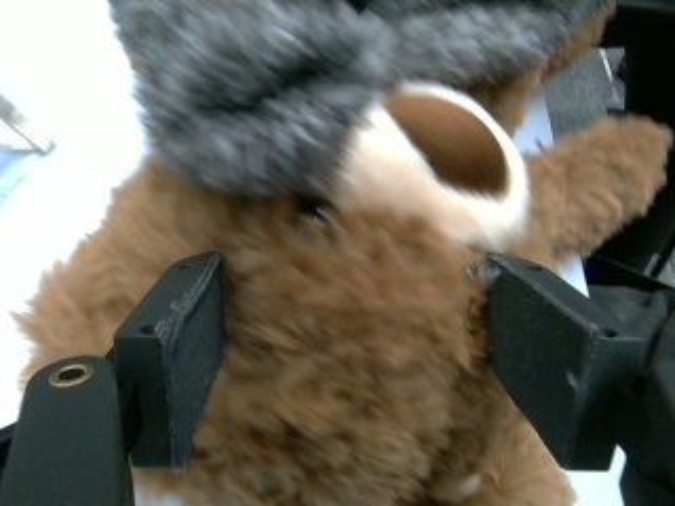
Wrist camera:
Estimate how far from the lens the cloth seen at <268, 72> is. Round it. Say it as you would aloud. Eight centimetres.
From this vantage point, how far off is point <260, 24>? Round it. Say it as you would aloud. Eight centimetres.
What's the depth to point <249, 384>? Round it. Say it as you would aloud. Nine centimetres.
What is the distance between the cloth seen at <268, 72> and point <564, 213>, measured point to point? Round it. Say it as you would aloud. Seven centimetres.
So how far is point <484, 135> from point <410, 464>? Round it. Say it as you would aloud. Seven centimetres.
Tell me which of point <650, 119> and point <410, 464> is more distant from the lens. Point <650, 119>.
